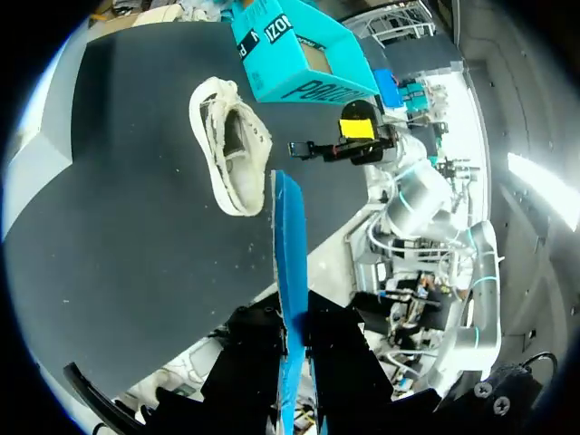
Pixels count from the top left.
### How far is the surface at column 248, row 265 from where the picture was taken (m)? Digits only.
0.377

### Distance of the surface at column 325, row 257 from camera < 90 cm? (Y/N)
N

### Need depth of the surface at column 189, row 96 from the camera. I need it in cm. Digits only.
26.0

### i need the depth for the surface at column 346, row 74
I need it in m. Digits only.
0.511

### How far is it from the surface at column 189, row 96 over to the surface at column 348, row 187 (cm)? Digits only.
57.7

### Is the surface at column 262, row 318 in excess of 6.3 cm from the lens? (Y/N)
Y

